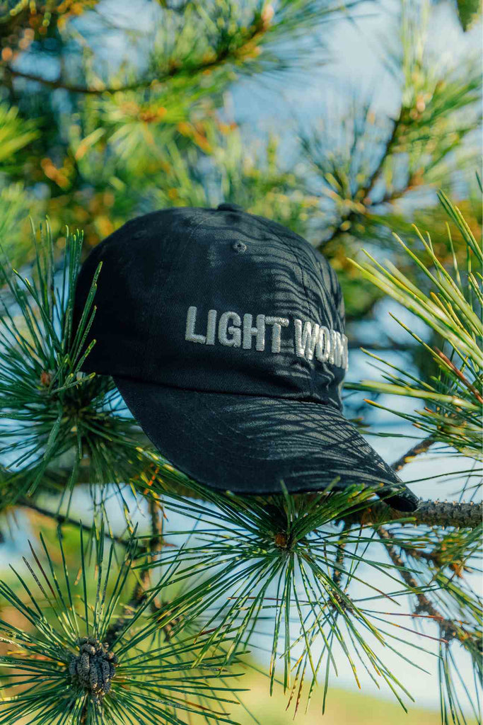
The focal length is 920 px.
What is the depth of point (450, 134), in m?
0.81
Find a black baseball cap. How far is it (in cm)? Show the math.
Pixel: (231, 352)
Edge pixels: (124, 227), (399, 508)
Size in pixels = √((399 − 124)² + (508 − 227)²) = 393 px
Real size ≈ 23.5 cm
Depth = focal length × real size / size in pixels = 920 × 23.5 / 393 = 55.0 cm
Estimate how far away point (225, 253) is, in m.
0.57
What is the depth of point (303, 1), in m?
0.76
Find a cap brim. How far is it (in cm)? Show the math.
Pixel: (260, 442)
Edge pixels: (129, 409), (416, 498)
Size in pixels = √((416 − 129)² + (498 − 409)²) = 300 px
Real size ≈ 16.8 cm
Depth = focal length × real size / size in pixels = 920 × 16.8 / 300 = 51.5 cm
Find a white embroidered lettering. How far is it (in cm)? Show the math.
Pixel: (248, 330)
Edge pixels: (186, 322), (347, 346)
Size in pixels = √((347 − 186)² + (346 − 322)²) = 163 px
Real size ≈ 9.7 cm
Depth = focal length × real size / size in pixels = 920 × 9.7 / 163 = 54.7 cm
